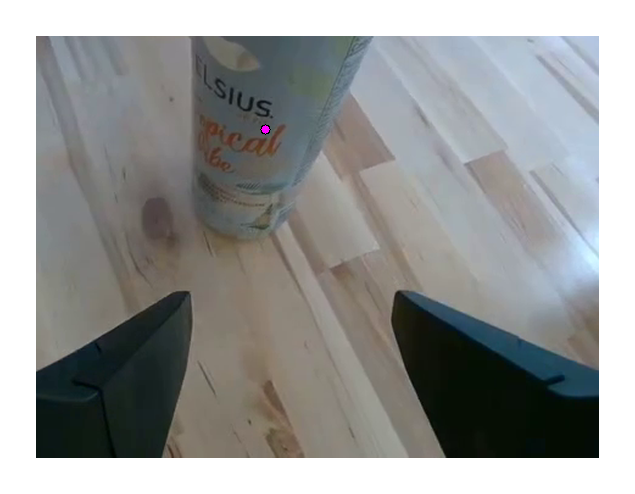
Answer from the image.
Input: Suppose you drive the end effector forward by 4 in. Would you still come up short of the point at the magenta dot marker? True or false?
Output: false
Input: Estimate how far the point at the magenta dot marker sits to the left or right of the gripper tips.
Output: 0.3 in to the left
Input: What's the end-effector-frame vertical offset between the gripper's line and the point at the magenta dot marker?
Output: 1.7 in up
